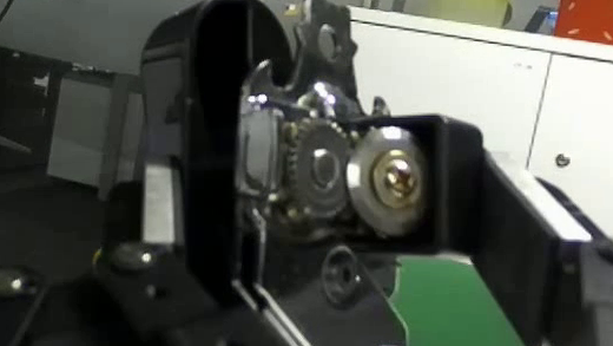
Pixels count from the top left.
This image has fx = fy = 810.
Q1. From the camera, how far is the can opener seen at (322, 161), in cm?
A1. Maybe 17 centimetres.

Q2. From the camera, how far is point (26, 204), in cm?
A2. Maybe 381 centimetres.

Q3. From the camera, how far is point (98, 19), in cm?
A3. Maybe 257 centimetres.

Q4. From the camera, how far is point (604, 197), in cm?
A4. Maybe 153 centimetres.

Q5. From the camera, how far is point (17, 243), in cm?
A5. Maybe 327 centimetres.

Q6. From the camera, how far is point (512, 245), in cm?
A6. Maybe 16 centimetres.

